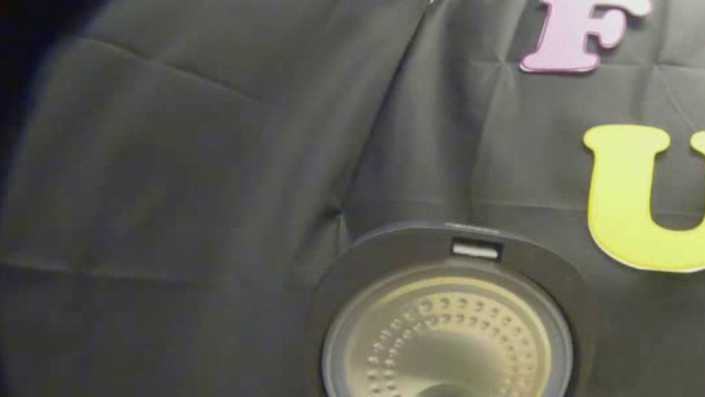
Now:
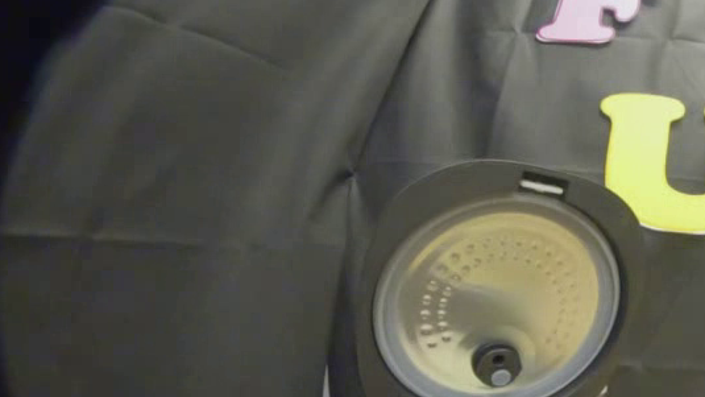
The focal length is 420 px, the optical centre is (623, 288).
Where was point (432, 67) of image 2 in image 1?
[417, 101]
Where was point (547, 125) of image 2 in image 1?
[530, 161]
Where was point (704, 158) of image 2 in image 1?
[690, 191]
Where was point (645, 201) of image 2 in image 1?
[627, 239]
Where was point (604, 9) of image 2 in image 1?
[588, 35]
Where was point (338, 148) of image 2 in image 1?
[325, 184]
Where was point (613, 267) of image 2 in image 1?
[562, 326]
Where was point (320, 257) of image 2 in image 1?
[310, 294]
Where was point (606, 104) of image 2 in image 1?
[589, 137]
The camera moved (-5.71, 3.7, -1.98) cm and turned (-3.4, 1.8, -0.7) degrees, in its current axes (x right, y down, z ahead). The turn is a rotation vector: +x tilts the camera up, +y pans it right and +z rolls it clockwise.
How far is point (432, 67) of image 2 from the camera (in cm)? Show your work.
Match in image 1: (417, 101)
Lens distortion: too large to triangulate
Depth by eye ≈ 84.2 cm
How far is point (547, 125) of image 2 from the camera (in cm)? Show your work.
Match in image 1: (530, 161)
Lens distortion: too large to triangulate
Depth by eye ≈ 85.9 cm
